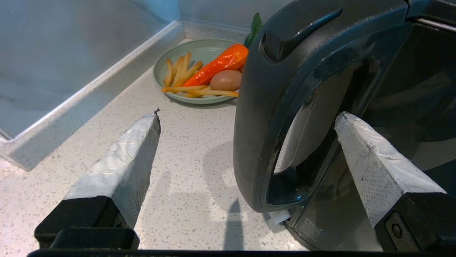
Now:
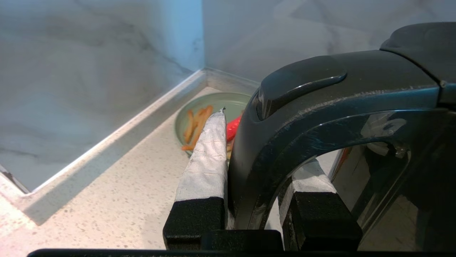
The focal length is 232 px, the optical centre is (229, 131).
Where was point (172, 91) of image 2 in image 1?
[148, 42]
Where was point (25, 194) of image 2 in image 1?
[8, 140]
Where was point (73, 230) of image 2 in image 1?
[63, 172]
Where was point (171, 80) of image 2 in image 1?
[146, 30]
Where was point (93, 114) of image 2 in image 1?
[66, 60]
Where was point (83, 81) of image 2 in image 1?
[48, 22]
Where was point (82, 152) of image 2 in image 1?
[61, 100]
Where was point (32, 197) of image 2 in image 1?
[16, 142]
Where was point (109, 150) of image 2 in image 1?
[89, 99]
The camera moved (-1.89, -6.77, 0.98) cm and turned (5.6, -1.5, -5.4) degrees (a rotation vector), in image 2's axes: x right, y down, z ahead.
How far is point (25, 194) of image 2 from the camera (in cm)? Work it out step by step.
Match in image 1: (8, 140)
Lens distortion: small
Without the rotation = (8, 140) rotated by (-5.6, 1.5, 5.4) degrees = (18, 142)
Parallax in y = 142 - 194 = -52 px
Pixels from centre = 142 - 131 = 11 px
Depth = (focal length × move down - pixels from centre × move ahead) / parallax = (232 × (-6.77) - 11 × 0.98) / (-52) = (-1570.64 - 10.78) / (-52) = -1581.42 / (-52) = 30.4 cm
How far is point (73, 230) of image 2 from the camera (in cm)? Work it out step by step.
Match in image 1: (63, 172)
Lens distortion: small
Without the rotation = (63, 172) rotated by (-5.6, 1.5, 5.4) degrees = (65, 179)
Parallax in y = 179 - 230 = -51 px
Pixels from centre = 179 - 131 = 48 px
Depth = (focal length × move down - pixels from centre × move ahead) / parallax = (232 × (-6.77) - 48 × 0.98) / (-51) = (-1570.64 - 47.04) / (-51) = -1617.68 / (-51) = 31.7 cm
